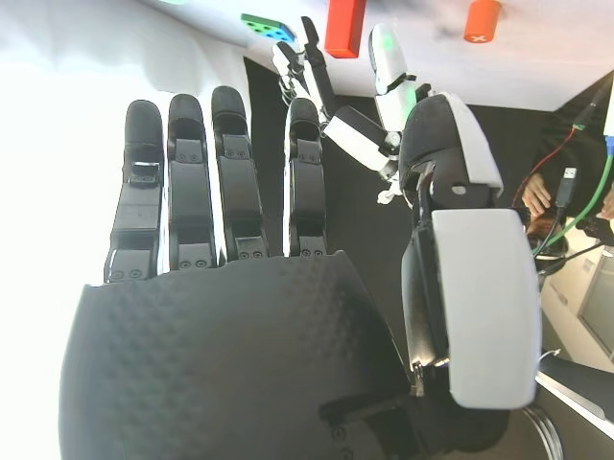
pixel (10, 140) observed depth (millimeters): 318
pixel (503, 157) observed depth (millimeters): 858
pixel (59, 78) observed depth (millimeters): 337
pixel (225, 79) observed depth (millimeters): 539
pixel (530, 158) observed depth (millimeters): 858
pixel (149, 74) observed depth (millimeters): 423
